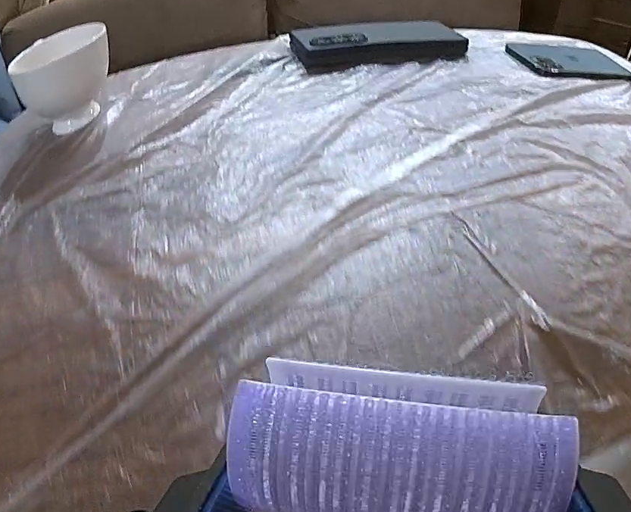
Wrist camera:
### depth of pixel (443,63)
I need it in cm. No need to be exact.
That's 39 cm.

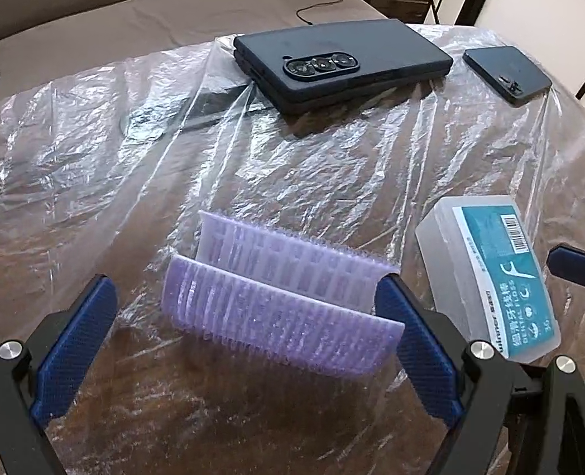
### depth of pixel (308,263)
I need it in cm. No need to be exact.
That's 12 cm.

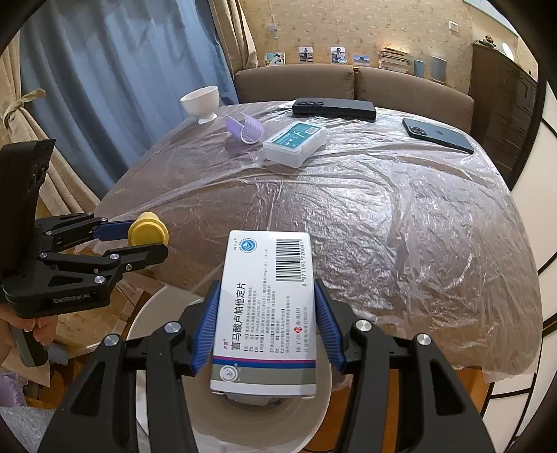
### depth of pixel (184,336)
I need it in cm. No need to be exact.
That's 7 cm.

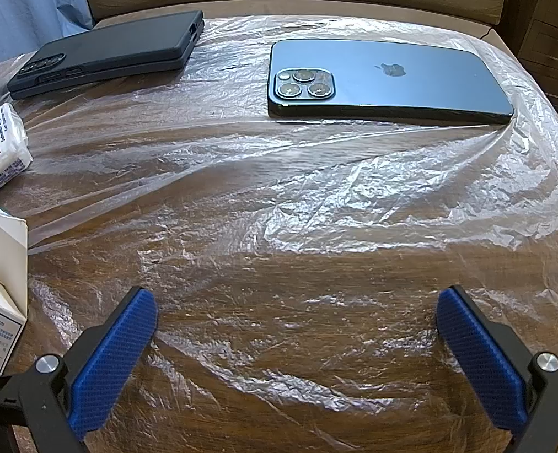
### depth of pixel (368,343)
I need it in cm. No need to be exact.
That's 11 cm.

